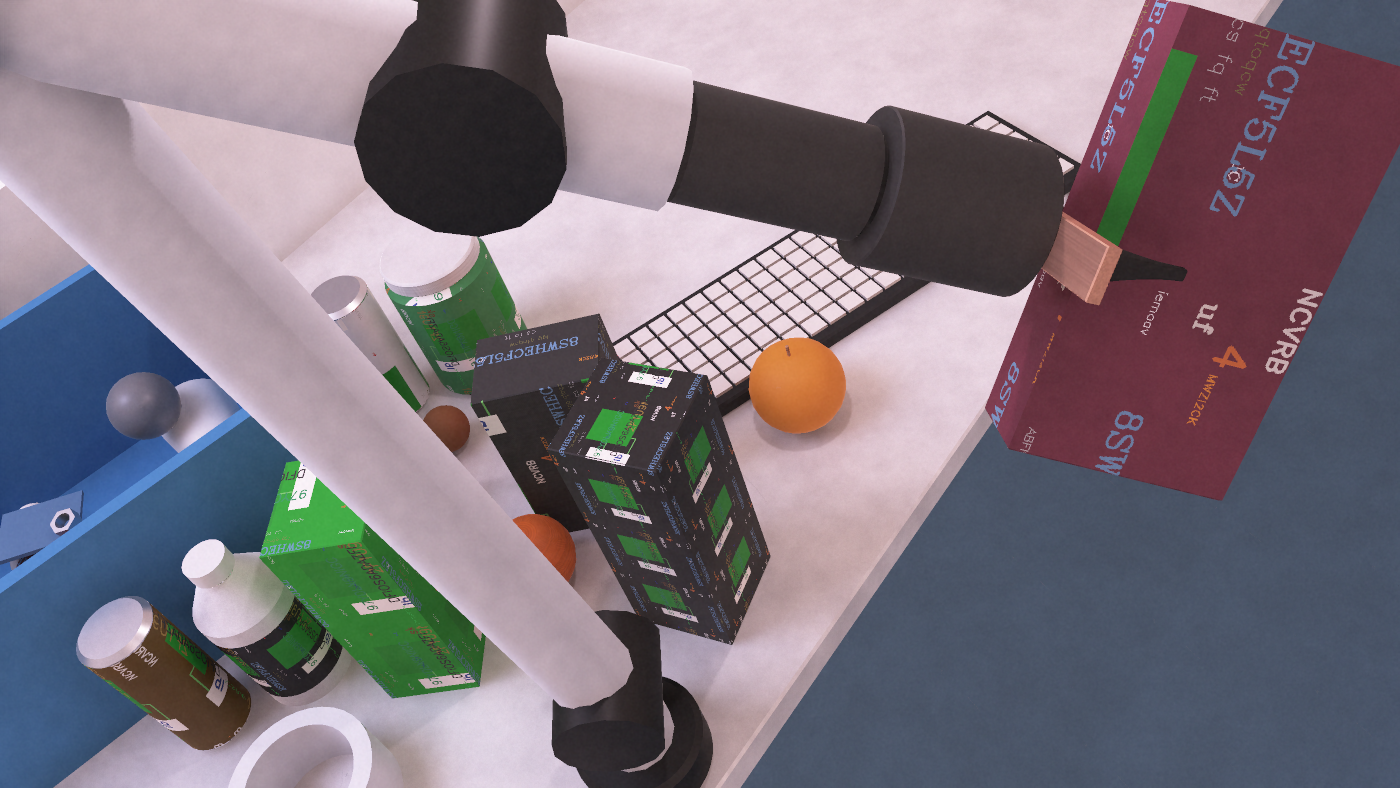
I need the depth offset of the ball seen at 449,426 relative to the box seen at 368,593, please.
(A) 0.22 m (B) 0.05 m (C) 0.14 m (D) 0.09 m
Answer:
(A)
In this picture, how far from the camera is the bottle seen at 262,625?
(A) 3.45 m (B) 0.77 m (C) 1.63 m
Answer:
(B)
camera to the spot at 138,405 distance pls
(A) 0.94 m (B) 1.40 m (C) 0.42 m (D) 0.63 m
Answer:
(A)
